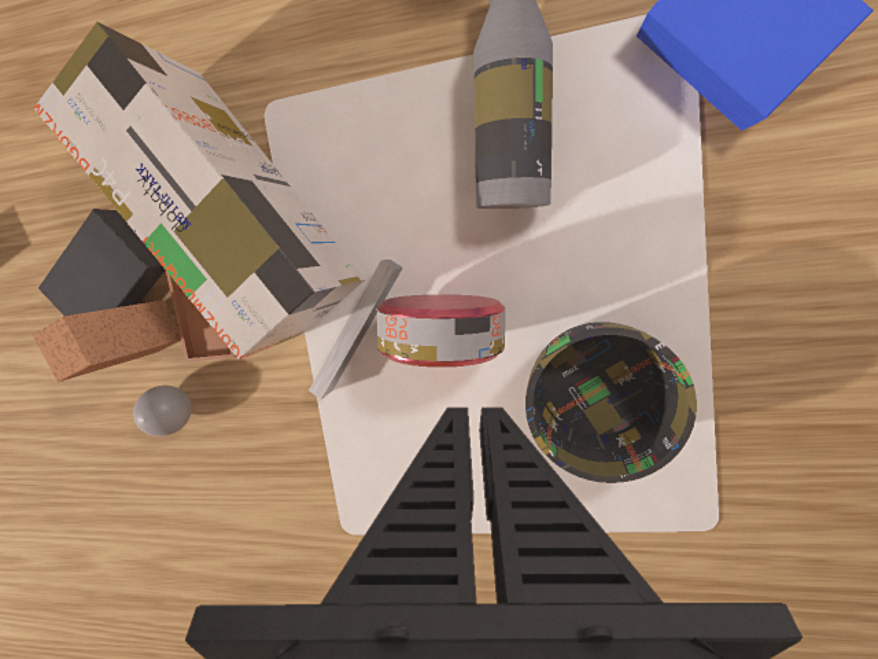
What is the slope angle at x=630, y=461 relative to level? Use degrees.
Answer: 87
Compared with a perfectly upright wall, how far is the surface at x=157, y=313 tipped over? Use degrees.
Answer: 0
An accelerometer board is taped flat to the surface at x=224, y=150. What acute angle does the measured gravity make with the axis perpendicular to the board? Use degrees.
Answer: 90
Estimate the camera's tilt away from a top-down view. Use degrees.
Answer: 15
